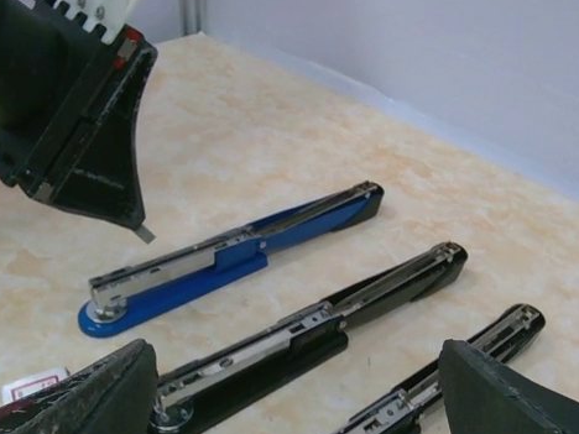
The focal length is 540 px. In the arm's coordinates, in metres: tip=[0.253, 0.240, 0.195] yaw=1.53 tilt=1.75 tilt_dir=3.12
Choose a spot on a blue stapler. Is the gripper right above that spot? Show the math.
Blue stapler: at (142, 291)
Where the gripper would land: below the image
Gap right in the image: about -0.105 m
Gap up in the image: about 0.193 m
Image right, in the arm's axes = (cos(yaw), sin(yaw)) = (cos(1.53), sin(1.53)) = (0.041, 0.999)
Image up, in the arm's axes = (-sin(yaw), cos(yaw)) = (-0.999, 0.041)
Move = gap right * image right + gap up * image up = -0.105 * (0.041, 0.999) + 0.193 * (-0.999, 0.041) = (-0.197, -0.097) m
New position = tip + move = (0.253, 0.240) + (-0.197, -0.097) = (0.056, 0.143) m
Distance to move = sqrt((-0.197)^2 + (-0.097)^2) = 0.220 m
Lined up (within 0.02 m)? 0.220 >= 0.02, so no
